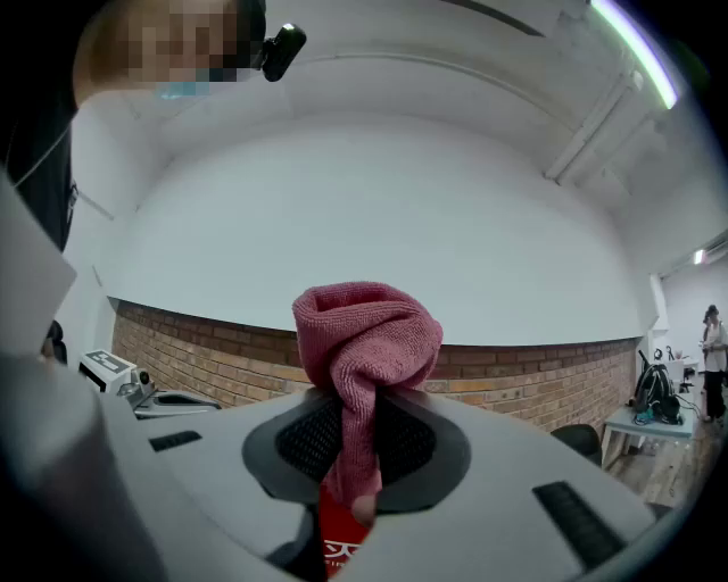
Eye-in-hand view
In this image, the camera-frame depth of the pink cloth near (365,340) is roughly 3.4 inches.
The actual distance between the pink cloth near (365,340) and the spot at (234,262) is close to 30.6 inches.
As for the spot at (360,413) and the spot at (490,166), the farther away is the spot at (490,166).
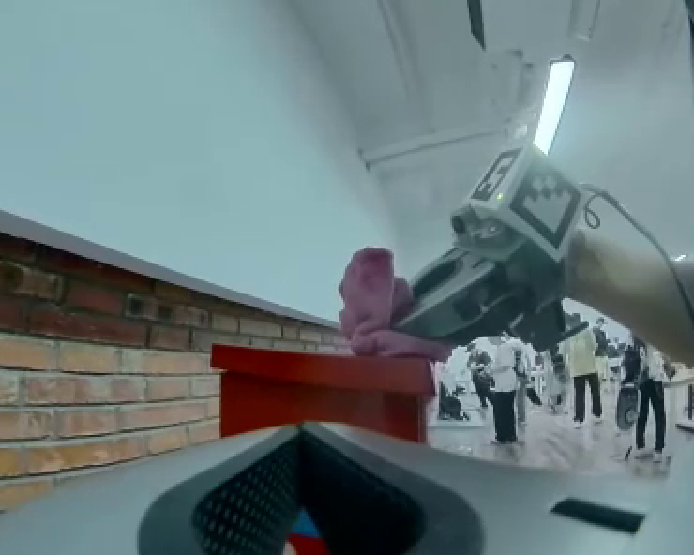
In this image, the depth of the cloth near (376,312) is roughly 8.6 inches.
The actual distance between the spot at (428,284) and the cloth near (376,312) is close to 2.7 inches.
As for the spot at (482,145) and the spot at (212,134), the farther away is the spot at (482,145).
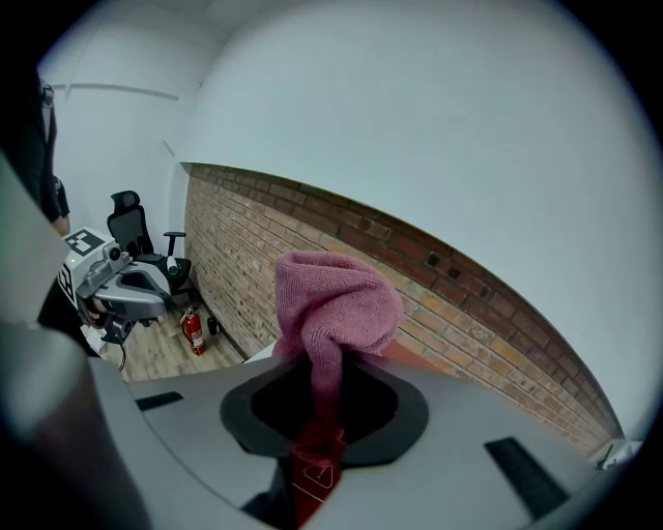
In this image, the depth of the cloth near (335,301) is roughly 3.6 inches.
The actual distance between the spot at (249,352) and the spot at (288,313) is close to 51.9 inches.
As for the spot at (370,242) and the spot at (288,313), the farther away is the spot at (370,242).
